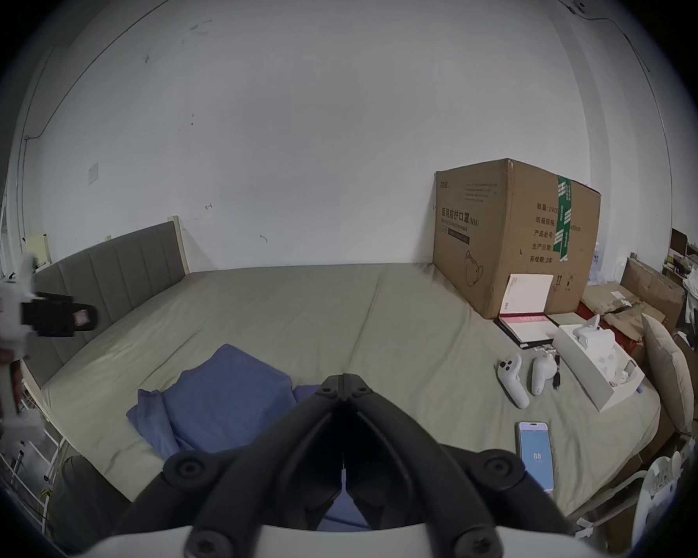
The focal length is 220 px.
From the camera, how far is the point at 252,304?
747 mm

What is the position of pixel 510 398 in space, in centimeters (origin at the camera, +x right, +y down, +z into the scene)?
(33.5, 24.1, 33.4)

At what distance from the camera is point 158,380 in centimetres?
37.2

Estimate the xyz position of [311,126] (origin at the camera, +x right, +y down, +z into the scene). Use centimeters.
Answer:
(-17.8, -76.2, 93.3)

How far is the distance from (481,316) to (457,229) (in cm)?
38.3

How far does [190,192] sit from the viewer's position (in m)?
1.03

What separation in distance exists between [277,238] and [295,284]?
1.205 ft

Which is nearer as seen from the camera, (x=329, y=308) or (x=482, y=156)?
(x=329, y=308)

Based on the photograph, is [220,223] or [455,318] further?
[220,223]

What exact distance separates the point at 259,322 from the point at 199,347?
0.20 metres

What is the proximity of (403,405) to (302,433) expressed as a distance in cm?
36.3

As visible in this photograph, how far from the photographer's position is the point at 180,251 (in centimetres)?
111.5

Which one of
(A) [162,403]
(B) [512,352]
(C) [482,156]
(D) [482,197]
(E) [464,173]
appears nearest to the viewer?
(A) [162,403]

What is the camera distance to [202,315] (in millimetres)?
676

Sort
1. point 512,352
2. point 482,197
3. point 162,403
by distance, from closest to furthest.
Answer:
point 162,403, point 512,352, point 482,197

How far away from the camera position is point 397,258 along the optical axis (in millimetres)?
1185

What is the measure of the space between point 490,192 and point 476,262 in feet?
0.81

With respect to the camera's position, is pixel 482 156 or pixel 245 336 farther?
pixel 482 156

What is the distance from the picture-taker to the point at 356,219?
1.11 metres

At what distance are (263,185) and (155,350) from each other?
2.993 feet

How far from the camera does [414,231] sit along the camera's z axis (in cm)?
113.3

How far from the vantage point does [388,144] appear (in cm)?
96.7

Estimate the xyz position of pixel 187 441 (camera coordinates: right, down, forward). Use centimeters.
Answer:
(-28.0, 28.2, 24.9)
